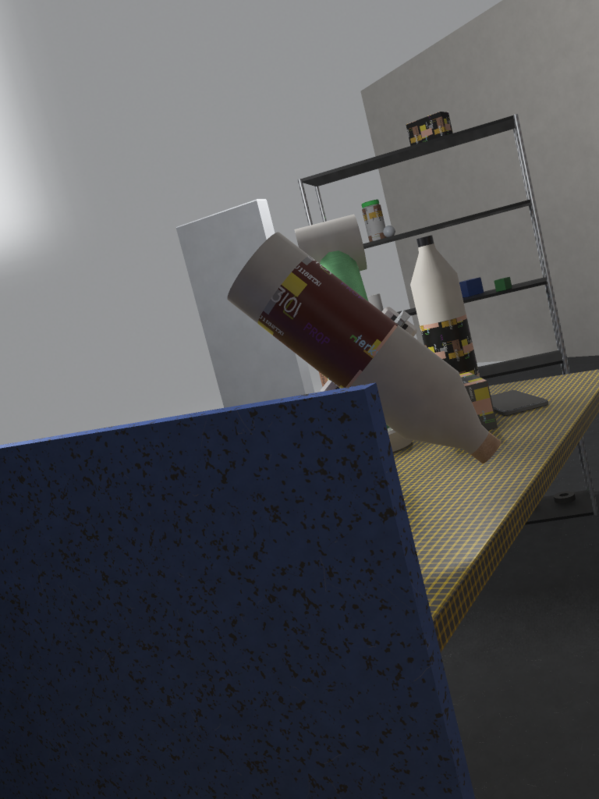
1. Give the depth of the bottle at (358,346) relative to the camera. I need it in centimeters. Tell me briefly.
The distance between the lens and the bottle at (358,346) is 74.2 centimetres.
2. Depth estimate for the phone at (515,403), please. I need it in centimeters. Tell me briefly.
Looking through the camera, the phone at (515,403) is about 124.9 centimetres away.
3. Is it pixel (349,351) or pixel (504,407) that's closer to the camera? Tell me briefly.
Comparing pixel (349,351) with pixel (504,407), the nearer to the camera is pixel (349,351).
